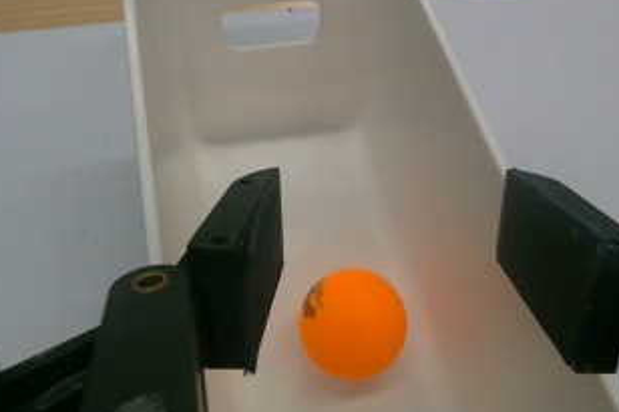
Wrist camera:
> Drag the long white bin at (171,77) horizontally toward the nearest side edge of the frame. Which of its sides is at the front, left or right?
left
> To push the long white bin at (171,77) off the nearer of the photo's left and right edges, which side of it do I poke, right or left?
right
